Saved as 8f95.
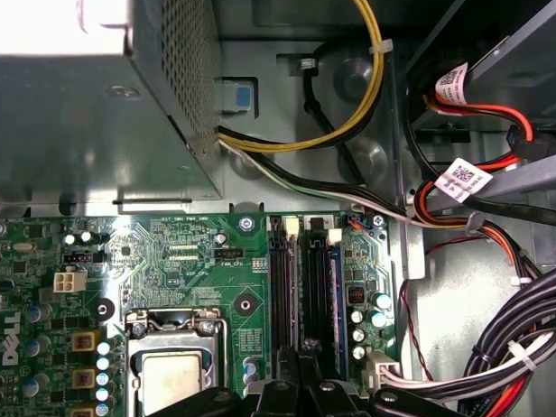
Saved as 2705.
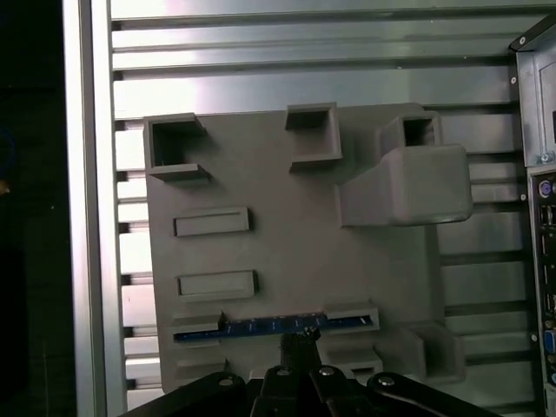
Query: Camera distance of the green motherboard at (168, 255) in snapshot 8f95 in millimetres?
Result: About 192 millimetres
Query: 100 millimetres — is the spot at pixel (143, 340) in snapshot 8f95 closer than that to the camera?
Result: No
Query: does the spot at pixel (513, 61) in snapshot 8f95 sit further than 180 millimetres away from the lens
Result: No
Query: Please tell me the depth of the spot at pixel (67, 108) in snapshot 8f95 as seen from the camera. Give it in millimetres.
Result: About 76 millimetres
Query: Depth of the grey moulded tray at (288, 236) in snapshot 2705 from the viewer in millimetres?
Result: About 259 millimetres
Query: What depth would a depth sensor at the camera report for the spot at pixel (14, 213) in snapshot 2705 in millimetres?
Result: About 1071 millimetres
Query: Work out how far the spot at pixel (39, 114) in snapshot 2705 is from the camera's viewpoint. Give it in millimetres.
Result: About 1080 millimetres
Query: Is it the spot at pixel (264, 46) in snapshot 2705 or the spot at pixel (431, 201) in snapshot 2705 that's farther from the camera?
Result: The spot at pixel (264, 46) in snapshot 2705
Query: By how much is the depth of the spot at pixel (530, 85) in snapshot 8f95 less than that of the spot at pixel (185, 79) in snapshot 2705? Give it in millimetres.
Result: 113 millimetres
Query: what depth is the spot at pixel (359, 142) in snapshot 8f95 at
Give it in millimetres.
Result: About 217 millimetres
